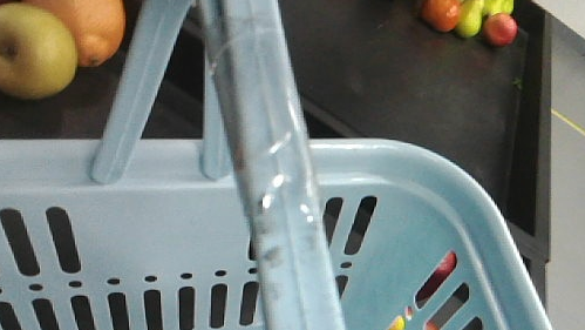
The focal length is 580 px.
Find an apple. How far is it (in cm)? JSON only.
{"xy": [498, 28], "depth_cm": 136.4}
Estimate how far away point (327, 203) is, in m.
0.275
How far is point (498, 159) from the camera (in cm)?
99.5
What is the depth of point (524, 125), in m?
1.083
